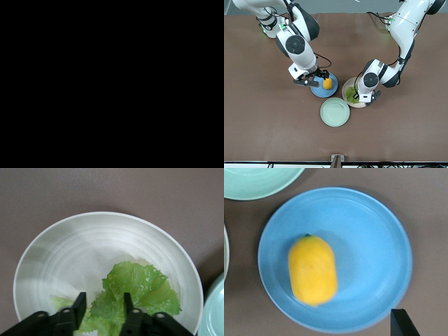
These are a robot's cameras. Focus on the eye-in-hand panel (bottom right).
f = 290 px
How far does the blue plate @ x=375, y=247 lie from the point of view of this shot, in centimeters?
37.1 cm
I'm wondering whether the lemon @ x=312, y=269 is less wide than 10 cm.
yep
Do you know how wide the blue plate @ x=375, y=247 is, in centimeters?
19.8 cm
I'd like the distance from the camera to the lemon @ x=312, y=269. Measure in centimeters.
32.8 cm
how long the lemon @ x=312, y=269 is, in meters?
0.085 m
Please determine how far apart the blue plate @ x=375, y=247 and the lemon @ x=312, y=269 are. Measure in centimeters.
9.2 cm
